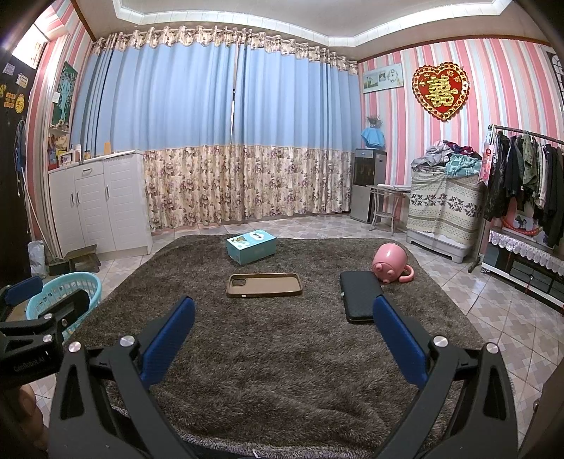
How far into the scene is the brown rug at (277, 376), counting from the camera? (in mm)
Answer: 223 millimetres
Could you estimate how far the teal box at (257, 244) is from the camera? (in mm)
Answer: 521 millimetres
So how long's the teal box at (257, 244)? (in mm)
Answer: 127 millimetres
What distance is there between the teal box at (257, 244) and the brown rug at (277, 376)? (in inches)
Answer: 13.2 inches
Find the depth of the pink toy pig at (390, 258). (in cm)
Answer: 42.7 centimetres
